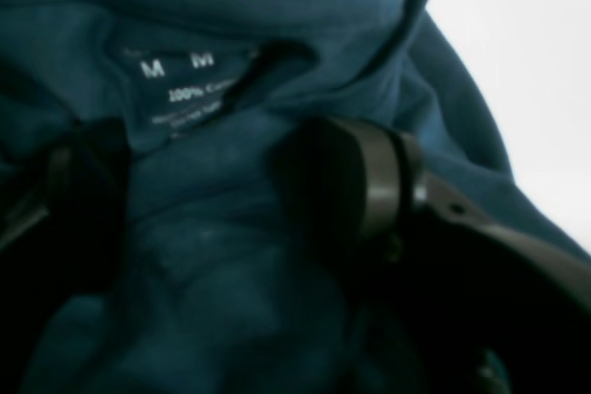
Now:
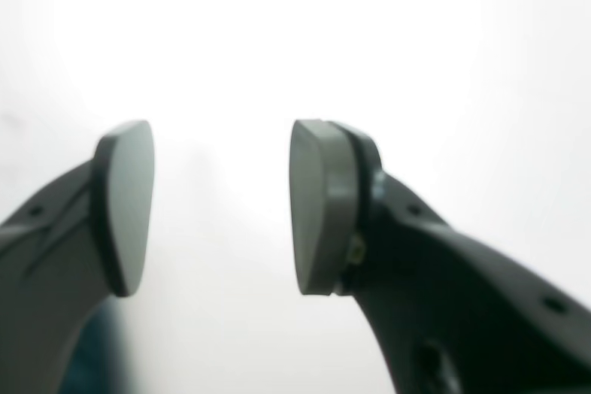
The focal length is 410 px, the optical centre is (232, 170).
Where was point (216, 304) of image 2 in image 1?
out of view
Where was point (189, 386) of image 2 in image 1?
out of view
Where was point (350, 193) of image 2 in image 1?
moved
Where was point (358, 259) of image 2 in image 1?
on the gripper
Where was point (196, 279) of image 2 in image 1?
out of view
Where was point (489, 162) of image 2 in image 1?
out of view
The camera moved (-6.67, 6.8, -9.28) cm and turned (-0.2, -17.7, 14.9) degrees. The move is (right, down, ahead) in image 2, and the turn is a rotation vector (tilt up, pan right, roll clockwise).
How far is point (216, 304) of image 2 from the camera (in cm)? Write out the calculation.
In image 1: out of view, so can't triangulate
Depth by eye ≈ 20.4 cm
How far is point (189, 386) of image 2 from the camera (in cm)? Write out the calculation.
In image 1: out of view, so can't triangulate
Depth by eye ≈ 20.2 cm
